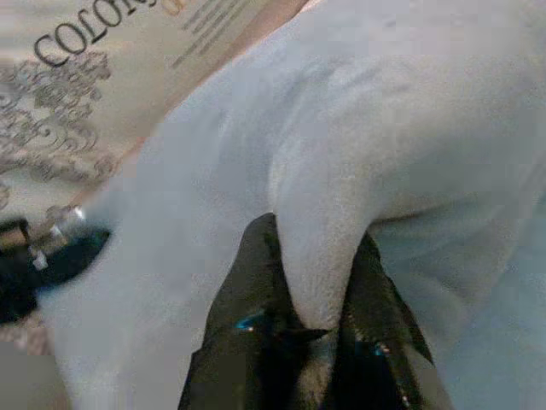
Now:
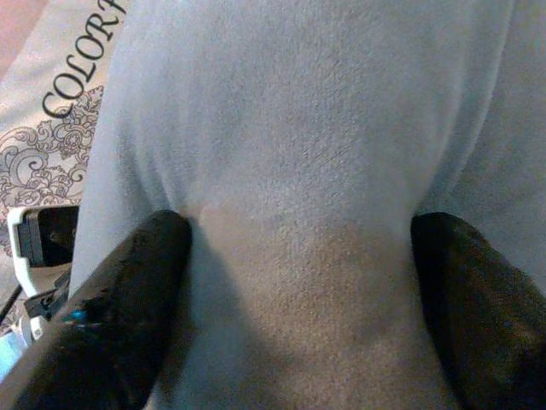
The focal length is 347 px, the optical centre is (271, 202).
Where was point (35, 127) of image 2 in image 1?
[17, 64]
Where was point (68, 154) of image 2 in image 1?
[43, 104]
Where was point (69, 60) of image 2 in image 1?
[81, 14]
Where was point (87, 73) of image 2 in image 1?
[96, 34]
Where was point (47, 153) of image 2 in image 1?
[20, 94]
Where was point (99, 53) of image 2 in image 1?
[114, 22]
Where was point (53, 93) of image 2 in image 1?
[51, 38]
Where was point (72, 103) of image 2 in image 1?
[69, 57]
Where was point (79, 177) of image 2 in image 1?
[47, 131]
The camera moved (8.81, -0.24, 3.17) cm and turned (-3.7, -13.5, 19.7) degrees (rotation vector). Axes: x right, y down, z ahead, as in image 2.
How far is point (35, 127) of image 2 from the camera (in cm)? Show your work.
In image 1: (17, 64)
Lens distortion: small
Corrected for the turn = (17, 64) rotated by (3.7, 13.5, -19.7) degrees = (92, 130)
Parallax in x = 92 - 35 = 57 px
Pixels from centre = 92 - 271 = -179 px
Depth = (focal length * move right - pixels from centre * move ahead) / parallax = (347 * 8.81 - (-179) * 3.17) / 57 = (3057.07 - (-567.43)) / 57 = 3624.5 / 57 = 63.6 cm
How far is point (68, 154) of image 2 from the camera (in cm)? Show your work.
In image 1: (43, 104)
Lens distortion: small
Corrected for the turn = (43, 104) rotated by (3.7, 13.5, -19.7) degrees = (123, 154)
Parallax in x = 123 - 68 = 55 px
Pixels from centre = 123 - 271 = -148 px
Depth = (focal length * move right - pixels from centre * move ahead) / parallax = (347 * 8.81 - (-148) * 3.17) / 55 = (3057.07 - (-469.16)) / 55 = 3526.23 / 55 = 64.1 cm
